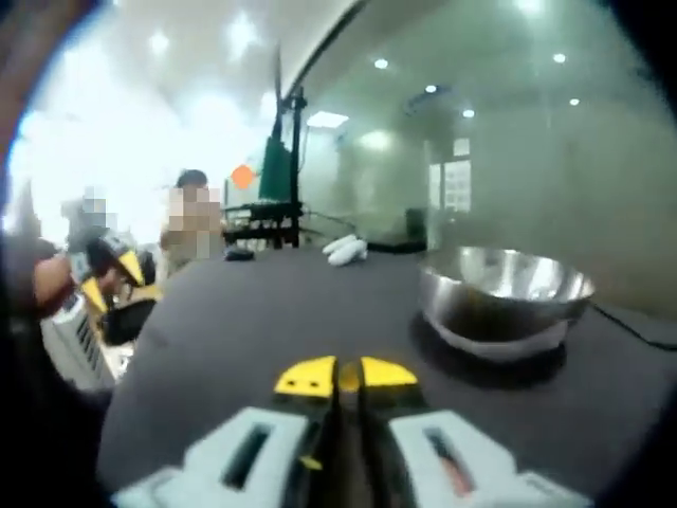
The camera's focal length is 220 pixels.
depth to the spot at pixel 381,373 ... 9 cm
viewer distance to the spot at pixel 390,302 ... 34 cm
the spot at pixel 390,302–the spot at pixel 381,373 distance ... 25 cm
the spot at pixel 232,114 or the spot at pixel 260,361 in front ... The spot at pixel 260,361
